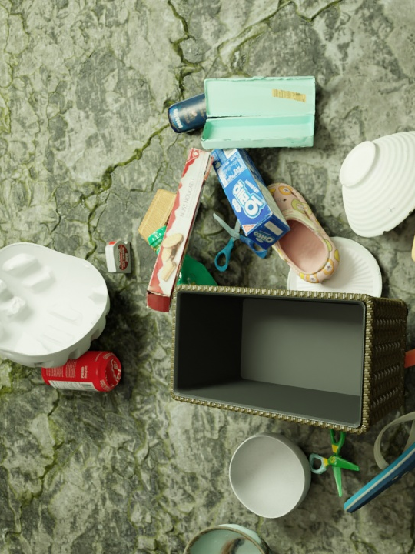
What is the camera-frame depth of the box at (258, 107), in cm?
116.2
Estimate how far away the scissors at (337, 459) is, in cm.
111.2
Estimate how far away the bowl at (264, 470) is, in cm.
116.0
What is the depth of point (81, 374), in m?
1.298
